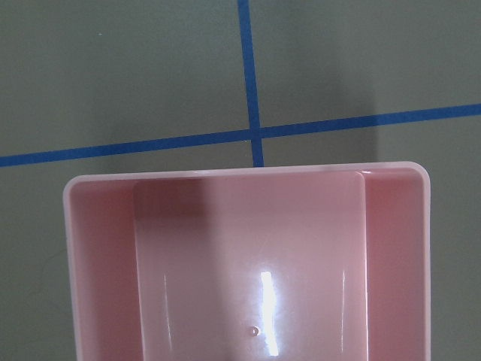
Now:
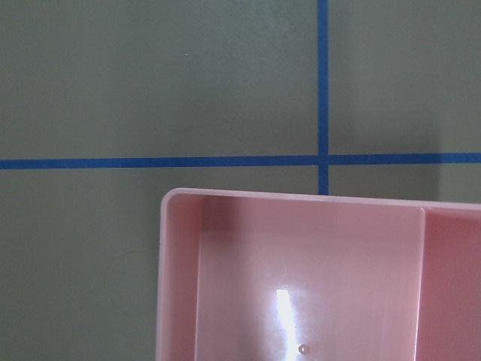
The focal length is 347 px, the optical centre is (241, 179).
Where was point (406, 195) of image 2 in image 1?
[344, 163]
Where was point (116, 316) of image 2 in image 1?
[58, 317]
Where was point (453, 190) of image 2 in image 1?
[392, 153]
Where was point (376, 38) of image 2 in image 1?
out of view
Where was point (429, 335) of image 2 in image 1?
[377, 304]
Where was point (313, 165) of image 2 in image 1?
[245, 140]
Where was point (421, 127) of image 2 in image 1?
[353, 89]
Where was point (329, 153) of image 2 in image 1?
[261, 125]
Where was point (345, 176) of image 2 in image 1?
[279, 148]
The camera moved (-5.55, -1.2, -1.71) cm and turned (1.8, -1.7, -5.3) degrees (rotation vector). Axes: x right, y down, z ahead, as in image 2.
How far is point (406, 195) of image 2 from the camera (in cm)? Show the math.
Same point in image 1: (344, 163)
Lens distortion: small
Corrected for the turn = (344, 163) rotated by (-1.8, 1.7, 5.3) degrees = (356, 184)
Disparity in x = 356 - 406 = -50 px
Pixels from centre = 356 - 241 = 115 px
Depth = (focal length * move right - pixels from centre * move ahead) / disparity = (347 * (-5.55) - 115 * (-1.71)) / (-50) = (-1925.85 - (-196.65)) / (-50) = -1729.2 / (-50) = 34.6 cm
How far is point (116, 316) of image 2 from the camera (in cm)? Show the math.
Same point in image 1: (58, 317)
Lens distortion: small
Corrected for the turn = (58, 317) rotated by (-1.8, 1.7, 5.3) degrees = (56, 310)
Disparity in x = 56 - 116 = -60 px
Pixels from centre = 56 - 241 = -185 px
Depth = (focal length * move right - pixels from centre * move ahead) / disparity = (347 * (-5.55) - (-185) * (-1.71)) / (-60) = (-1925.85 - 316.35) / (-60) = -2242.2 / (-60) = 37.4 cm
